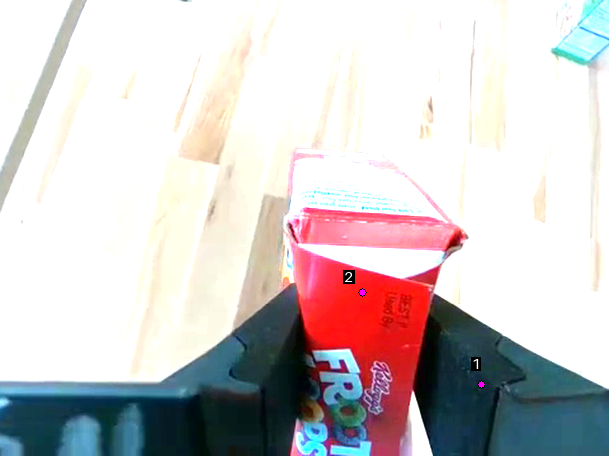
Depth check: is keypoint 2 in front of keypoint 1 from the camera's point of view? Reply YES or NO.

NO.

